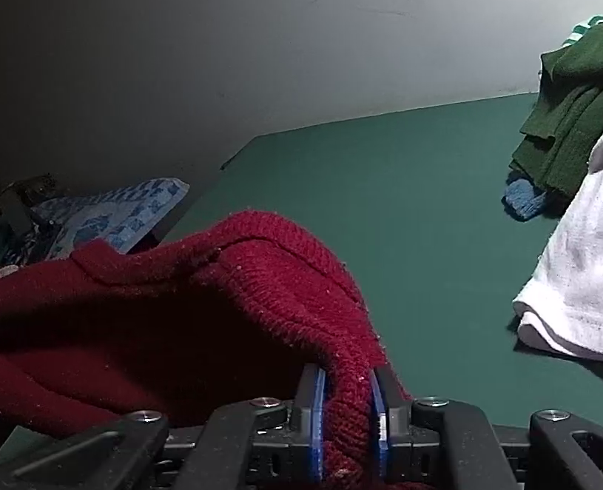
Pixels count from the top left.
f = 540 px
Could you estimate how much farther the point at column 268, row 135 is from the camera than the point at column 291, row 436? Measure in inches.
That's about 26.9 in.
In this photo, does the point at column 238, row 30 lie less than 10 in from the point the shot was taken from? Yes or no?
no
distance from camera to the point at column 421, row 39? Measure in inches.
It's 23.2 in away.
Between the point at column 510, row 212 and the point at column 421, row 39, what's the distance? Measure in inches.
10.4 in
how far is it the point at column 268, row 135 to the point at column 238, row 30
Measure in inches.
That's roughly 6.2 in.
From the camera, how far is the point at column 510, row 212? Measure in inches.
Looks like 16.9 in.
